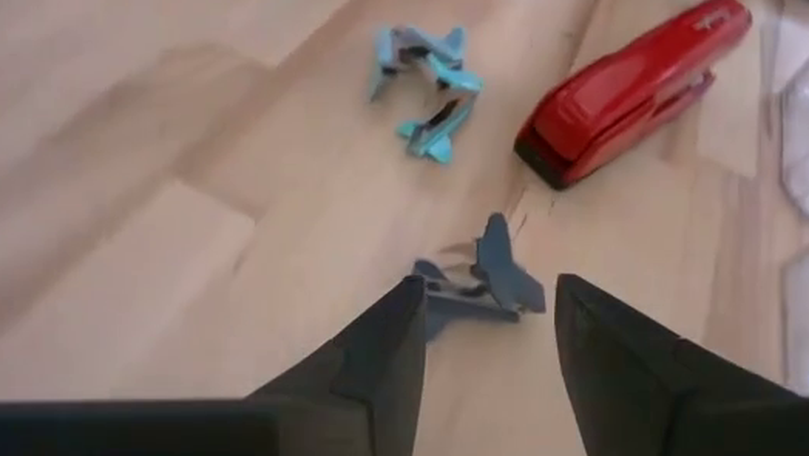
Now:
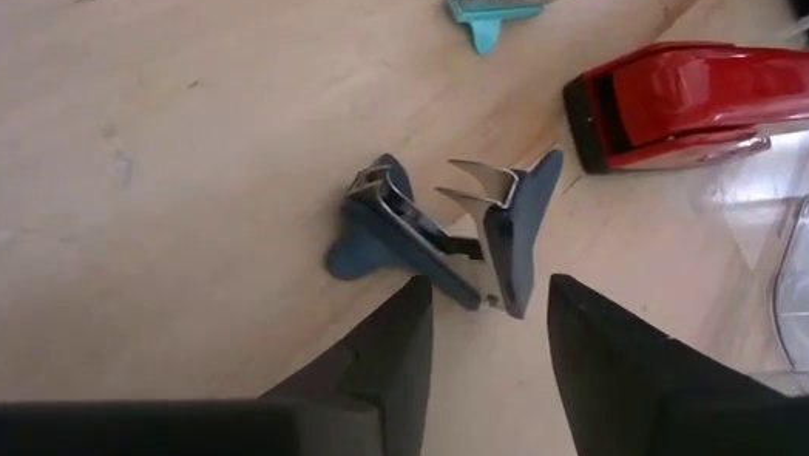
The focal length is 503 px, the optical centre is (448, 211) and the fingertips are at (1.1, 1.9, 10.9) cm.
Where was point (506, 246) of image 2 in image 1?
[489, 283]
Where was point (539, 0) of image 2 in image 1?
[465, 107]
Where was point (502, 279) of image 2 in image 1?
[504, 297]
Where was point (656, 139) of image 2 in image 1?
[585, 147]
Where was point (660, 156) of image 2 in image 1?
[597, 155]
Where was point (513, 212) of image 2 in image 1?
[481, 264]
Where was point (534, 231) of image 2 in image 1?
[510, 265]
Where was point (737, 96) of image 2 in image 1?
[628, 86]
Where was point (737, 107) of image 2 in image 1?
[632, 93]
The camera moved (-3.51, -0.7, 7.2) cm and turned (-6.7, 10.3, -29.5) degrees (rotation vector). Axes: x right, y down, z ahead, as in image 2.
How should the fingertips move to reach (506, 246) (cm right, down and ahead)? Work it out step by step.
In image 1: (489, 283)
Lens distortion: small
Corrected for the turn = (489, 283) rotated by (6.7, -10.3, 29.5) degrees = (376, 214)
Parallax in x = 376 - 506 = -130 px
Pixels from centre = 376 - 448 = -72 px
Depth = (focal length * move right - pixels from centre * move ahead) / parallax = (503 * (-3.51) - (-72) * 7.2) / (-130) = (-1765.53 - (-518.4)) / (-130) = -1247.13 / (-130) = 9.6 cm
Right of the camera = (x - centre x) * depth / focal length = (506 - 448) * 9.6 / 503 = 1.1 cm
Down from the camera = (y - centre y) * depth / focal length = (246 - 211) * 9.6 / 503 = 0.7 cm
Offset = (right, down, depth) - fingertips = (1.1, 0.7, 9.6) - (1.1, 1.9, 10.9) = (0.0, -1.2, -1.3) cm
Between the fingers? maybe
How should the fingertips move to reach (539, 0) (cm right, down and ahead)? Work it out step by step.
In image 1: (465, 107)
Lens distortion: small
Corrected for the turn = (465, 107) rotated by (6.7, -10.3, 29.5) degrees = (443, 46)
Parallax in x = 443 - 539 = -96 px
Pixels from centre = 443 - 448 = -5 px
Depth = (focal length * move right - pixels from centre * move ahead) / parallax = (503 * (-3.51) - (-5) * 7.2) / (-96) = (-1765.53 - (-36)) / (-96) = -1729.53 / (-96) = 18.0 cm
Right of the camera = (x - centre x) * depth / focal length = (539 - 448) * 18.0 / 503 = 3.3 cm
Down from the camera = (y - centre y) * depth / focal length = (0 - 211) * 18.0 / 503 = -7.6 cm
Offset = (right, down, depth) - fingertips = (3.3, -7.6, 18.0) - (1.1, 1.9, 10.9) = (2.2, -9.5, 7.1) cm
Between the fingers? no
